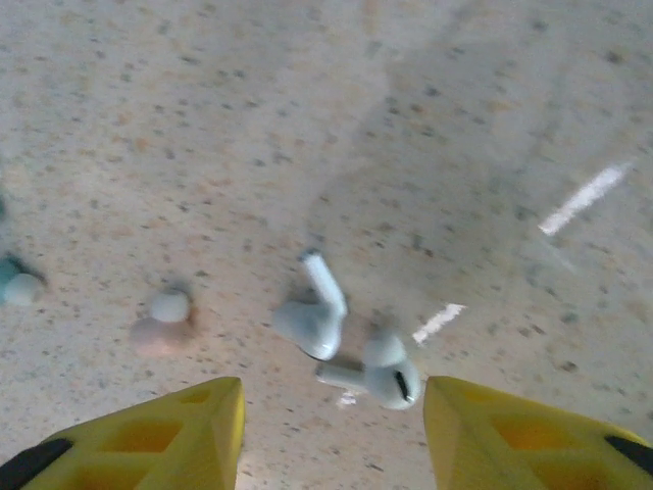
(1) Is the pink bud located at (168, 306) inside 200 millimetres of the manipulator's finger tips?
Solution: yes
(2) Along the approach vector, what's the offset from the TCP to the pale blue bud located at (15, 286)?
Solution: about 56 millimetres
(3) Based on this wrist cam shot, is the pale blue bud located at (15, 286) left of where the TCP is now?
Solution: yes
